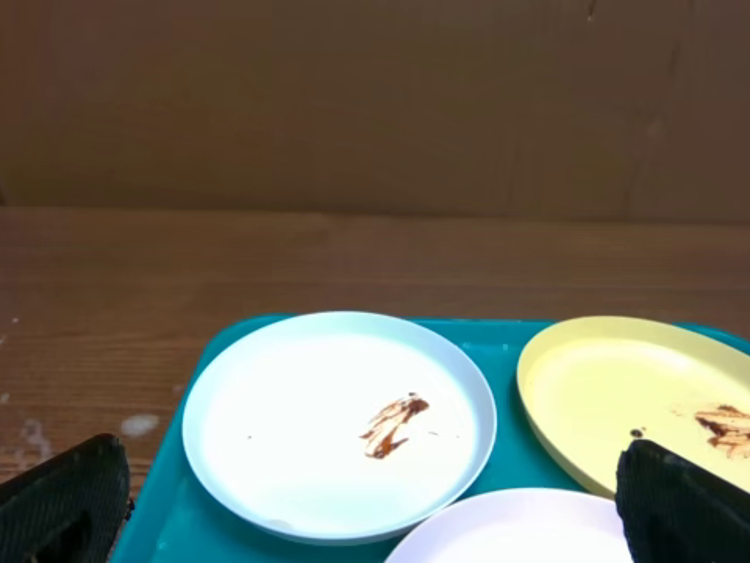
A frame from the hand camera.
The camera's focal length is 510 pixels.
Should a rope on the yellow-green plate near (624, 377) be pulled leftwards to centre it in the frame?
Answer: yes
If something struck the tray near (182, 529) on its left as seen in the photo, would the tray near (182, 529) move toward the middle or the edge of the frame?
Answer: the middle
